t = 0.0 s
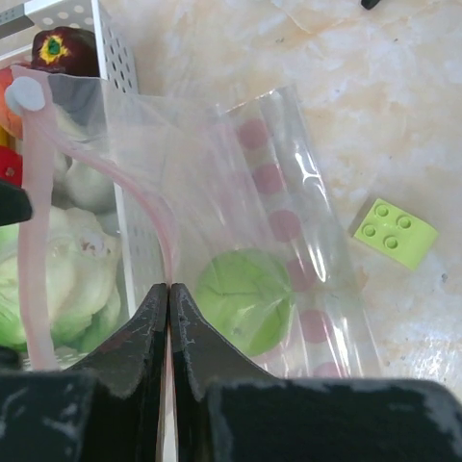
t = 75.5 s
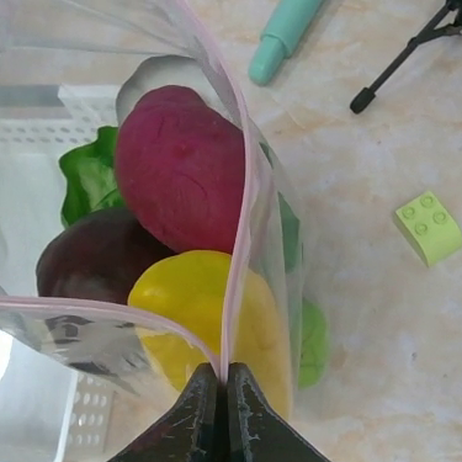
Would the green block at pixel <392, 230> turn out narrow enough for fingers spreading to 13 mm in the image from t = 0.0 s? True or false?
False
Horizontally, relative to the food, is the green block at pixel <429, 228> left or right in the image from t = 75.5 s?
Right
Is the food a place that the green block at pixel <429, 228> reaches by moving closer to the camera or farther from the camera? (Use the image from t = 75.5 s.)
Closer
